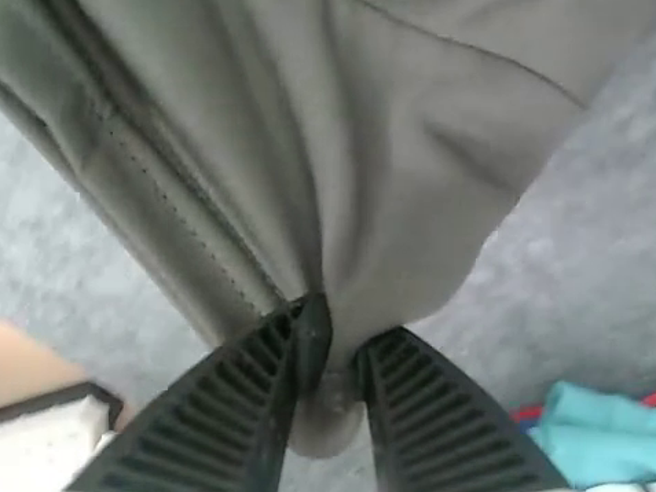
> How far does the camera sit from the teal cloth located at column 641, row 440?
21.0 cm.
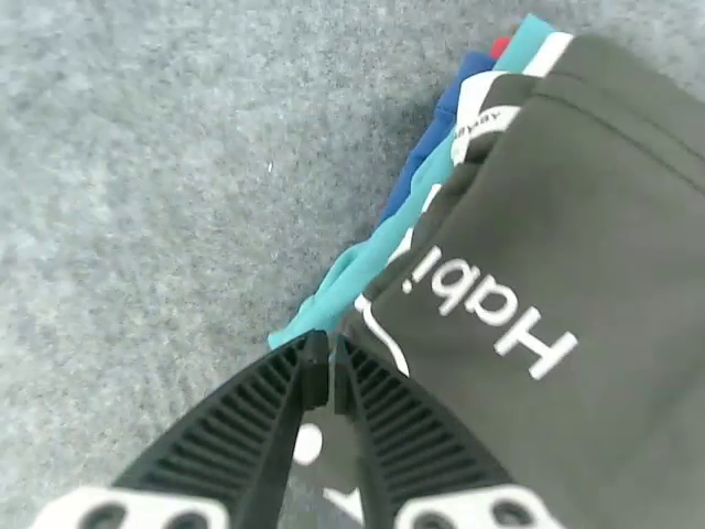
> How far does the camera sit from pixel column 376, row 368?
11.8 cm.
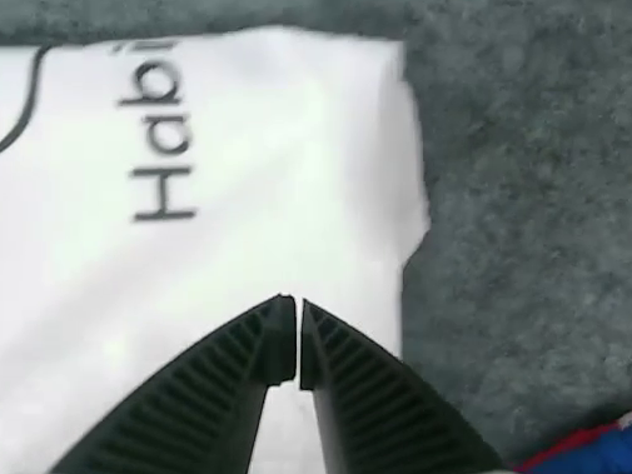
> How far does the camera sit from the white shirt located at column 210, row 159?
18.2 cm.
